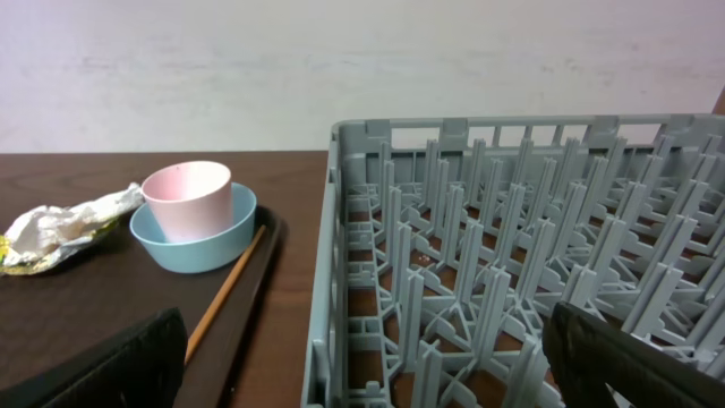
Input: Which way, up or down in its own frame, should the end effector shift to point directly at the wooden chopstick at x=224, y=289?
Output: down
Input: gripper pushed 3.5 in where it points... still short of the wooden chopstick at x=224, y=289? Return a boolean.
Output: true
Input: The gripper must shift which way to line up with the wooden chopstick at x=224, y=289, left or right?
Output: left
